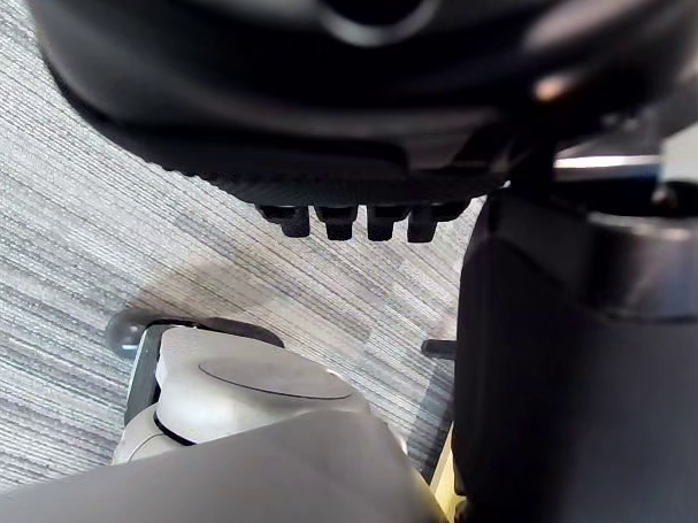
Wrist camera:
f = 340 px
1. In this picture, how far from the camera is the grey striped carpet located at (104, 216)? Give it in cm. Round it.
about 38 cm
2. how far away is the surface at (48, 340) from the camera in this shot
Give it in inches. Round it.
about 14 in
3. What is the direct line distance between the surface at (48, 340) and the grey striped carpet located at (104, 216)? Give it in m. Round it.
about 0.14 m
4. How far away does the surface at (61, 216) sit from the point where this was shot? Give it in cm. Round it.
about 36 cm
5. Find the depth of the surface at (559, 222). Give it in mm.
about 46 mm
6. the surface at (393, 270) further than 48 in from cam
no
